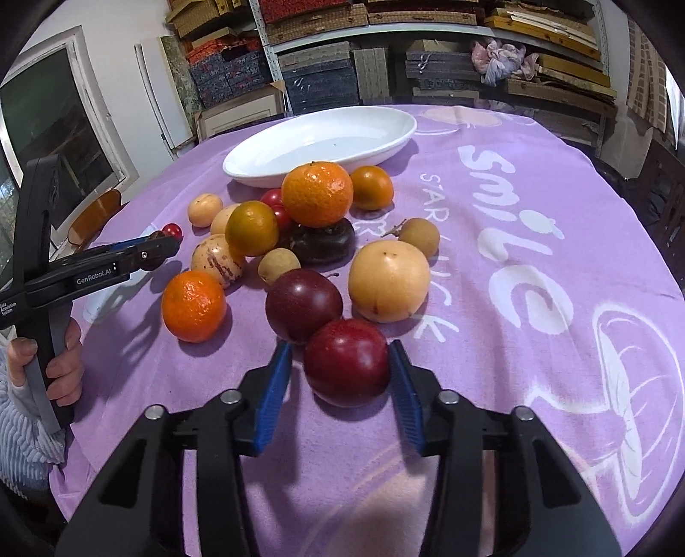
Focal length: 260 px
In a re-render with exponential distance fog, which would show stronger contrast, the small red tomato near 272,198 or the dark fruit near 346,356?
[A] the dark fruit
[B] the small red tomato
[A] the dark fruit
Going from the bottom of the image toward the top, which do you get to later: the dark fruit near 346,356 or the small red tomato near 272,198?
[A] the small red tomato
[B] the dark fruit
[A] the small red tomato
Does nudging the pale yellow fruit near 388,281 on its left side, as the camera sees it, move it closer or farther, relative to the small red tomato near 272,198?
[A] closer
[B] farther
[B] farther
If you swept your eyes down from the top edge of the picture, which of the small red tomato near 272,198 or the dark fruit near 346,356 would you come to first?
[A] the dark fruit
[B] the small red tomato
[B] the small red tomato
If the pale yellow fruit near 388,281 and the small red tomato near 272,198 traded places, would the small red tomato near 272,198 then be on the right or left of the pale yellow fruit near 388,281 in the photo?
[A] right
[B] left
[A] right
